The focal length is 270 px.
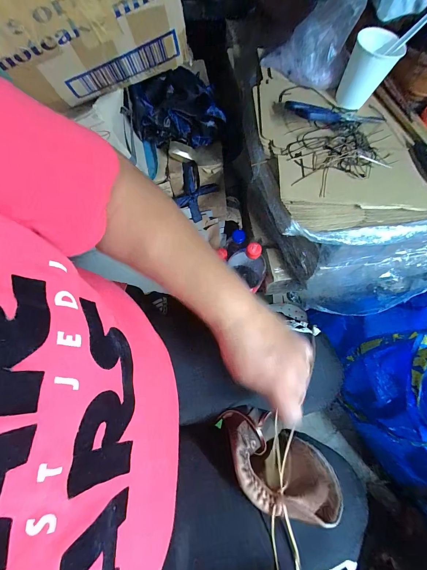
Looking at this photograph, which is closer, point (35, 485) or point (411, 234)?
point (35, 485)

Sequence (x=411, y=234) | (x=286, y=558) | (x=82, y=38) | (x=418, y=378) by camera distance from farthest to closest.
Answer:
(x=411, y=234) > (x=418, y=378) > (x=82, y=38) > (x=286, y=558)

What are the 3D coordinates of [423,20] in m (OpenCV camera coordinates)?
(0.300, -0.378, 0.389)

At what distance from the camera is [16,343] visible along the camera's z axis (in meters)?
0.13

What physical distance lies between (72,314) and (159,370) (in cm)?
12.0

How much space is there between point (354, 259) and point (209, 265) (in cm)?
34.2

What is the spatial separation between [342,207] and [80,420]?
1.376ft

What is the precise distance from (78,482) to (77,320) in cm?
8.7

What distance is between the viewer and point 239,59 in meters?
0.55

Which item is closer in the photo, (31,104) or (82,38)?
(31,104)

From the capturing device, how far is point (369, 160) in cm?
42.9

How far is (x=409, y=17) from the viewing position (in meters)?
0.45

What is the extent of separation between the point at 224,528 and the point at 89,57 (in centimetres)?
55.6

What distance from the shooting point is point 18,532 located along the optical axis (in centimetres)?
12.4

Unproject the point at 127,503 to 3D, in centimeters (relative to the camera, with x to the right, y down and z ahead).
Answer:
(-5.6, 14.1, 17.7)

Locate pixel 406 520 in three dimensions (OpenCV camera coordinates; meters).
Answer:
(0.417, 0.508, 0.589)

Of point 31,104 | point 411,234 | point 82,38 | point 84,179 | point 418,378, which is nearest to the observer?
point 31,104

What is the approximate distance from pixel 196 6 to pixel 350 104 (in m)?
0.42

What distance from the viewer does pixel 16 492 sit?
0.412 ft

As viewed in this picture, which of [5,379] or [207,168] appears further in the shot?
[207,168]

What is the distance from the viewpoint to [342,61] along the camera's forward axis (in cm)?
43.5

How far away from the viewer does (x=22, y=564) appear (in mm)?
120

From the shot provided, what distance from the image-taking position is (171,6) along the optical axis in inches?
12.91
